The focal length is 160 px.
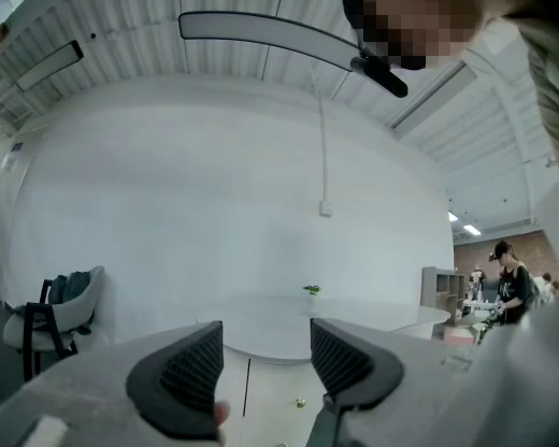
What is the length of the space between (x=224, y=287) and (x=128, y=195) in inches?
32.23

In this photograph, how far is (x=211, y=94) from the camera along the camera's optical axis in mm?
1078

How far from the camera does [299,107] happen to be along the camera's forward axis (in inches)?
49.26

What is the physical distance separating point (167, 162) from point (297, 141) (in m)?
0.904

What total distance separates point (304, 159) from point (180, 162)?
0.829 meters

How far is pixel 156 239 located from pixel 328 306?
3.519 ft

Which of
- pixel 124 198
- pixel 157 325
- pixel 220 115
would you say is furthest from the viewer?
pixel 220 115

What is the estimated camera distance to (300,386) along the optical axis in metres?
0.289

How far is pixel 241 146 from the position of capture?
3.315 feet

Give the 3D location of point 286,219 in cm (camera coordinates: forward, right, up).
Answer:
(96.1, 4.2, 2.3)

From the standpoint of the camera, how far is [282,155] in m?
1.071

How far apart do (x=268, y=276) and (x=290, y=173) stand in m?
0.666

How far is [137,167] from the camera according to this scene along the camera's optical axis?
79.5 cm

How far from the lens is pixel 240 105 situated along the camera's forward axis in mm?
1105

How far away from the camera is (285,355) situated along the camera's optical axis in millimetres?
253

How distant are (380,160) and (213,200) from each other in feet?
4.784

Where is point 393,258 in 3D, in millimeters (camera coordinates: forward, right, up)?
(1130, 905, -257)

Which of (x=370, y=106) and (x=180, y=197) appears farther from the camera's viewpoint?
(x=370, y=106)

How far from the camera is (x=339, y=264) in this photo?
984 mm

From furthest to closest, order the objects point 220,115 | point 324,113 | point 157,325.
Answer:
1. point 324,113
2. point 220,115
3. point 157,325

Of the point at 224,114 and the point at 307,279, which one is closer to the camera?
the point at 307,279

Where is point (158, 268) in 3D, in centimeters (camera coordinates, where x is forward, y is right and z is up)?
(70.3, -64.5, -23.2)

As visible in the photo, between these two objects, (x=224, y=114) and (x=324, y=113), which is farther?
(x=324, y=113)
